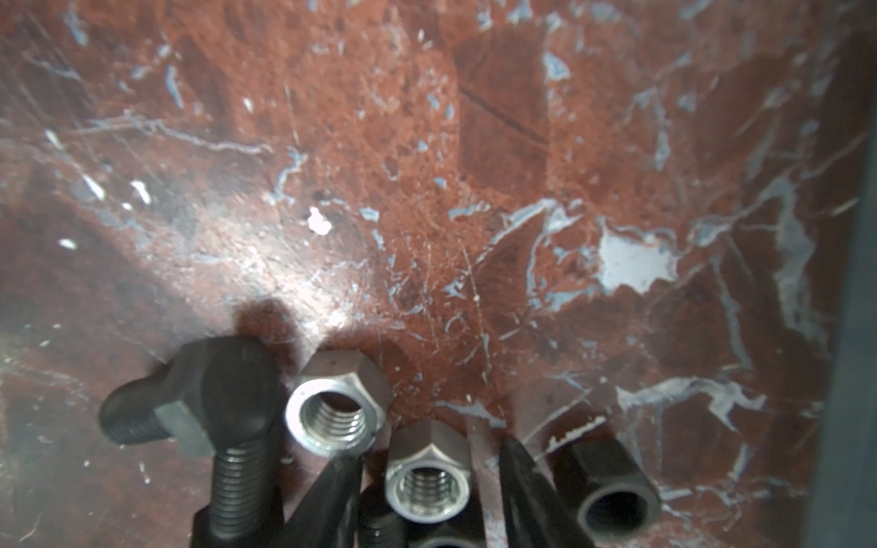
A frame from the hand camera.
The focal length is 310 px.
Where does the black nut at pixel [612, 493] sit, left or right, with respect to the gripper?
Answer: right
